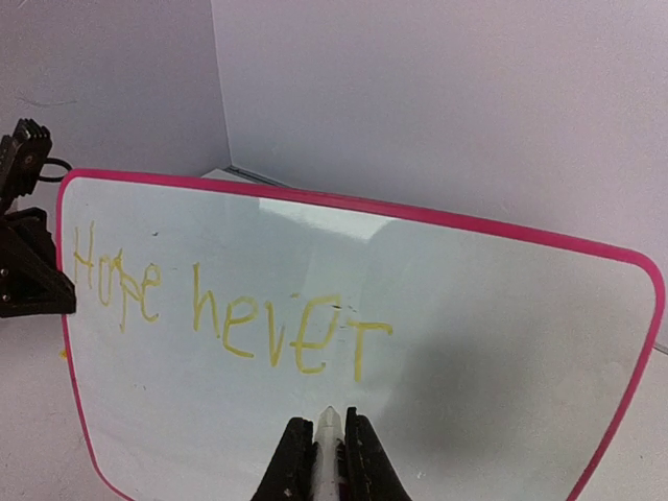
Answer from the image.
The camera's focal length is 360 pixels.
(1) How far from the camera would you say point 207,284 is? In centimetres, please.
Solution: 16.4 cm
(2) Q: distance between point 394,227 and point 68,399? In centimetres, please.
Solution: 43.6 cm
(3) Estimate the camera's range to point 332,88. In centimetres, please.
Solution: 55.8 cm
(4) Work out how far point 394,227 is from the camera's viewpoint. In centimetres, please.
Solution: 13.5 cm
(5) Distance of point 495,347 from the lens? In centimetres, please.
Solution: 13.2 cm
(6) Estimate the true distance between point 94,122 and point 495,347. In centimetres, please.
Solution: 70.3 cm
